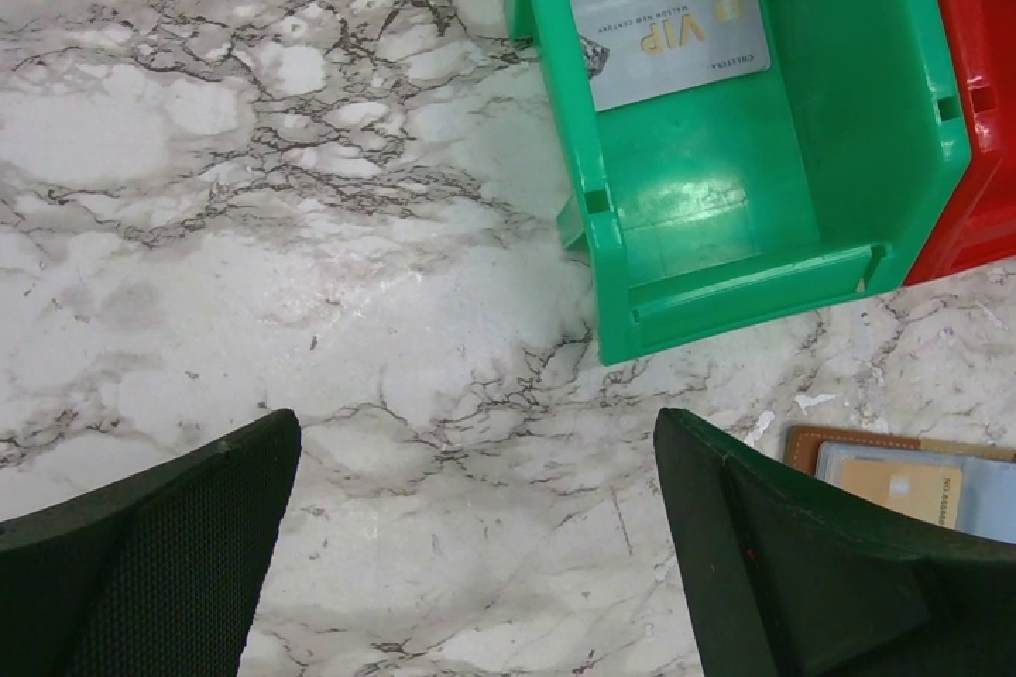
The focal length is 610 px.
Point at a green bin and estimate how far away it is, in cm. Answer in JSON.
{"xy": [764, 182], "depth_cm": 26.0}
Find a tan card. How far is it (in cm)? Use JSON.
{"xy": [913, 490], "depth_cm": 26.0}
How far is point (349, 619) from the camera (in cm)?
27.4
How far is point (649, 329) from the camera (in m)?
0.229
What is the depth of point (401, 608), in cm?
27.3
